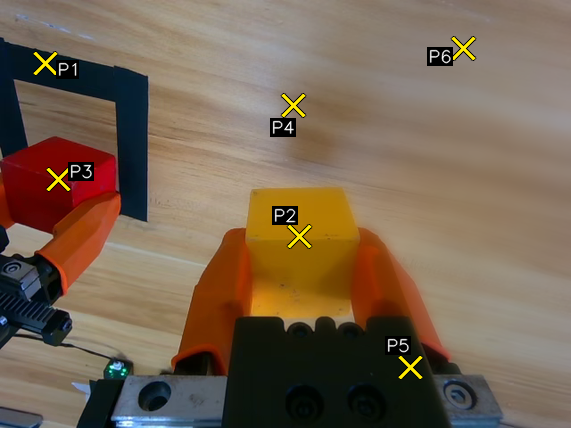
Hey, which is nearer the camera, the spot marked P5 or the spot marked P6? the spot marked P5
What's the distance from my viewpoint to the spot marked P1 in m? 0.20 m
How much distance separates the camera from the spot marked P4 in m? 0.20 m
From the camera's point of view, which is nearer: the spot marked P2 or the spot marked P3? the spot marked P2
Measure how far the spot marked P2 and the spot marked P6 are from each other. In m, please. 0.13 m
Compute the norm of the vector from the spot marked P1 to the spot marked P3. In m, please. 0.08 m
